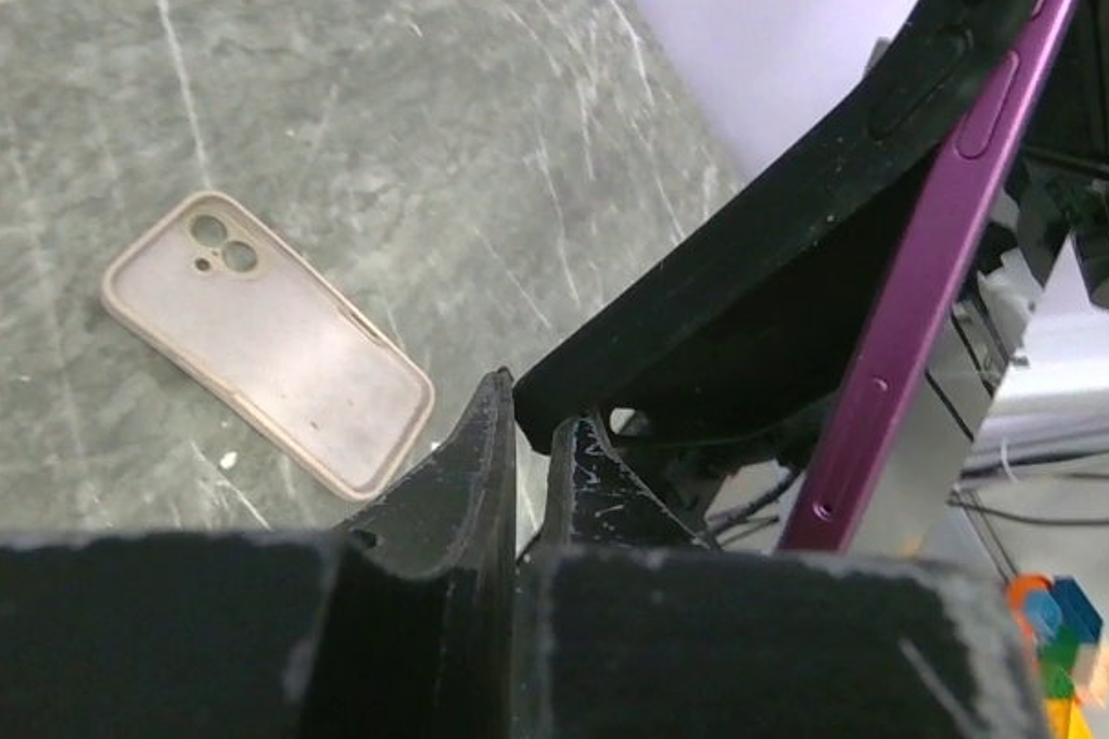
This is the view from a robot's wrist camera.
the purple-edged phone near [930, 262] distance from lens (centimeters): 8.6
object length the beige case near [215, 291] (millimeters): 154
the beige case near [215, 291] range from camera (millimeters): 355
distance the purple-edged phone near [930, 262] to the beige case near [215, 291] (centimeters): 33.6
